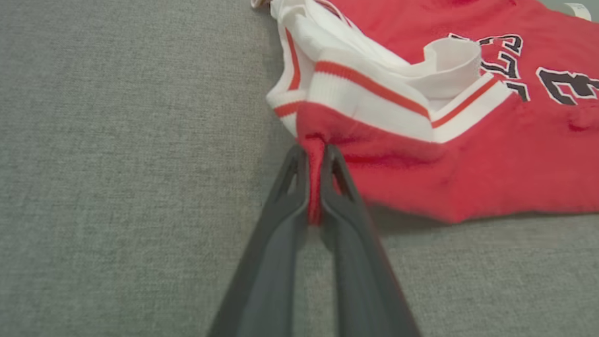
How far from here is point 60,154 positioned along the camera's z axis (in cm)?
13.8

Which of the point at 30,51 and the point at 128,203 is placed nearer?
the point at 128,203

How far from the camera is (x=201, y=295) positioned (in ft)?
0.404

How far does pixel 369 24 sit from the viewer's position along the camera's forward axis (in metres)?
0.229

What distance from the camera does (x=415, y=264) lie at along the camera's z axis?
0.143 meters

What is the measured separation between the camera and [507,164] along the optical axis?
0.565 ft

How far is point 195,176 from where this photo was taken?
144mm

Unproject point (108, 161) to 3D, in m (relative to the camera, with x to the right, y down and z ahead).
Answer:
(-0.083, -0.003, 0.141)

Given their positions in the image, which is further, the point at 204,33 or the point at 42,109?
the point at 204,33

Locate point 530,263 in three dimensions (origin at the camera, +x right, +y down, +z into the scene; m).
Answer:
(0.110, 0.045, 0.154)

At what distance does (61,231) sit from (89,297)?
0.028m

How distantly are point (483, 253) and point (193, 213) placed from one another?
132mm

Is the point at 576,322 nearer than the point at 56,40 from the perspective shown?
Yes

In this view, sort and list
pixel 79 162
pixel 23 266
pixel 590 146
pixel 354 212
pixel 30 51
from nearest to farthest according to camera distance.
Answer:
1. pixel 354 212
2. pixel 23 266
3. pixel 79 162
4. pixel 30 51
5. pixel 590 146

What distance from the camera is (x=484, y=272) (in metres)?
0.148

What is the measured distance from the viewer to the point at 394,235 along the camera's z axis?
14.8cm

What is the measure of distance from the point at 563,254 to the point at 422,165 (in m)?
0.094

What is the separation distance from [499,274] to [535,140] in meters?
0.091

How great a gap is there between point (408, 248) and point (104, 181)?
0.441ft

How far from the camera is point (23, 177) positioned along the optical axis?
131 millimetres

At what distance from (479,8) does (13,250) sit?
0.357 m

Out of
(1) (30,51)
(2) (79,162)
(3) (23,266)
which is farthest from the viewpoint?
(1) (30,51)

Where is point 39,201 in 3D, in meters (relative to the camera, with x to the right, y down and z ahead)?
(-0.103, 0.013, 0.127)
